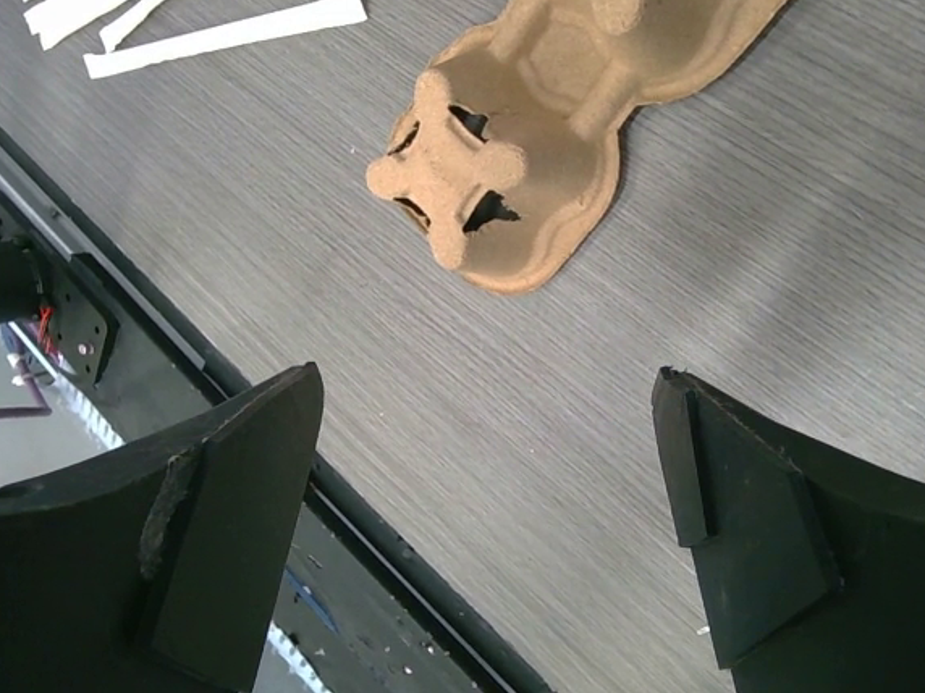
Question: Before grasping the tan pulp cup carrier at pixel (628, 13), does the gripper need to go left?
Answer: Nope

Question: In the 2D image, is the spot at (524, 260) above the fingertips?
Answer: Yep

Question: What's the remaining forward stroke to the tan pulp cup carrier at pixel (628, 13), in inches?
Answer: 4.5

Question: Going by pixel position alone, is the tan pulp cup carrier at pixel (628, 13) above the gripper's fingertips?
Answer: Yep

